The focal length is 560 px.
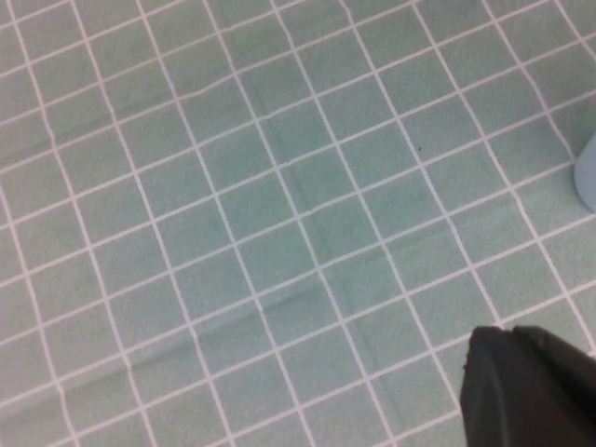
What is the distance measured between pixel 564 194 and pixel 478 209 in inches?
2.22

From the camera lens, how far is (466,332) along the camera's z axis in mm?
361

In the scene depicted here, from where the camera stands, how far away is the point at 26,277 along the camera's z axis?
1.328ft

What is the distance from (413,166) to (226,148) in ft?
0.457

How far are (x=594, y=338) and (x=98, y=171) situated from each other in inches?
14.09

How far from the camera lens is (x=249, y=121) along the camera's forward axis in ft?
1.416

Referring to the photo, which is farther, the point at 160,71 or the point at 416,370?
the point at 160,71

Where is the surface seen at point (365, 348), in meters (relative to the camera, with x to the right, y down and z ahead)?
(0.048, 0.077, 0.369)

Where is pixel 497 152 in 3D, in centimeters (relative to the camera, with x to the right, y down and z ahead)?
(14.5, -5.6, 40.1)

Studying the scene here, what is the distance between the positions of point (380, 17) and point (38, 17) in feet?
0.929

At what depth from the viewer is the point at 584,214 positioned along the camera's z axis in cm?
37.5

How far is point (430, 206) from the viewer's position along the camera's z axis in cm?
39.8

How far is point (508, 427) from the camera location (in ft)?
0.256

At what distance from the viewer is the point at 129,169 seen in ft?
1.396

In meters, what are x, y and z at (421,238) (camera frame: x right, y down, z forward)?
(0.089, 0.005, 0.392)

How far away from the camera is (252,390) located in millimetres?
369

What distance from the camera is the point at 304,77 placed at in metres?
0.440

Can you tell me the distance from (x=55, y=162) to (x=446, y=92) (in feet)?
0.981

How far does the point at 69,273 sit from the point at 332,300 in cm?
18.8
